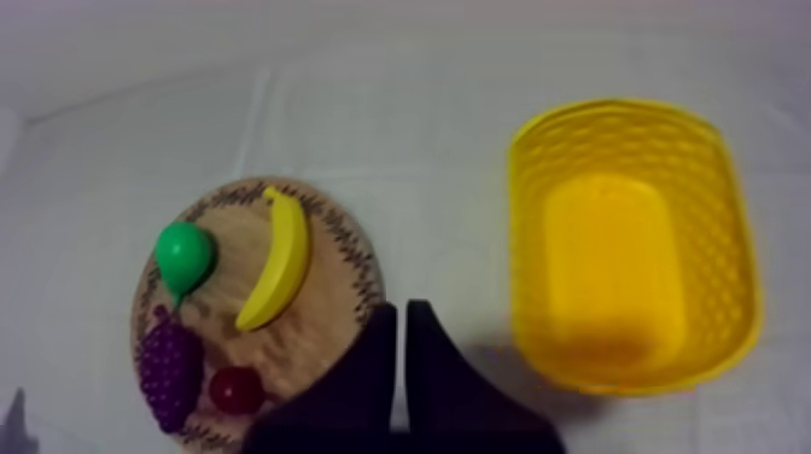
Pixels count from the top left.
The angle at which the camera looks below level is 63°.
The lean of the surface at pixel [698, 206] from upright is 15°.
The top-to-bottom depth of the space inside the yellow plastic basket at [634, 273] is 9.8 cm.
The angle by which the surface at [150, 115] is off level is 0°.
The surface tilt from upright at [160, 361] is 77°.
